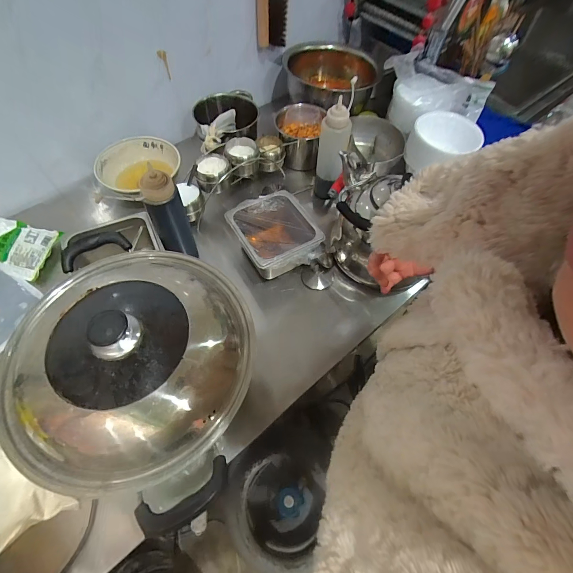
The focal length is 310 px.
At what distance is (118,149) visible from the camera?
32.15 inches

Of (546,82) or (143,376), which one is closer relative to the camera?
(143,376)

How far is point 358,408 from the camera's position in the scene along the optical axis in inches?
14.76

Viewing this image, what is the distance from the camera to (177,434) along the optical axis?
36.9 centimetres

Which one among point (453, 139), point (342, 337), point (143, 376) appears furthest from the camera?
point (453, 139)

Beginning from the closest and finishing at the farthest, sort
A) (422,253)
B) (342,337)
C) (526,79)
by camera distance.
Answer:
(422,253) < (342,337) < (526,79)

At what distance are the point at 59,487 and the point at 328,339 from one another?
1.557 ft

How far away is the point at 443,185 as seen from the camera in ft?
0.790

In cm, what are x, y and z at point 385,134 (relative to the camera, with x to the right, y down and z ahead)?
(28.0, -43.0, 88.1)

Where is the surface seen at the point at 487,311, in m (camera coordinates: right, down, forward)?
(0.080, 0.010, 0.125)

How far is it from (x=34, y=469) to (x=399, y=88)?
3.499ft

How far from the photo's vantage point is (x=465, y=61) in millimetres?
915

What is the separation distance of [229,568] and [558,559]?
1.336 m

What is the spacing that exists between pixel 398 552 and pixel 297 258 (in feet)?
1.699

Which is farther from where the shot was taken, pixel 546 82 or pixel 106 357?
pixel 546 82

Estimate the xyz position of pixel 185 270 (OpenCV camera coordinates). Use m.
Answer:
(-0.149, -0.023, 0.461)

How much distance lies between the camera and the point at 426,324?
257mm

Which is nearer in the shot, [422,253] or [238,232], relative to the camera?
[422,253]

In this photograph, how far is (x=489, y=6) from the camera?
851 millimetres

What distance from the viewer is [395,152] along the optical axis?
3.006 ft

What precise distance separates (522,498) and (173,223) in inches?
25.05

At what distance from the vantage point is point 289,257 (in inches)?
24.67

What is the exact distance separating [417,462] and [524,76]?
5.358 feet
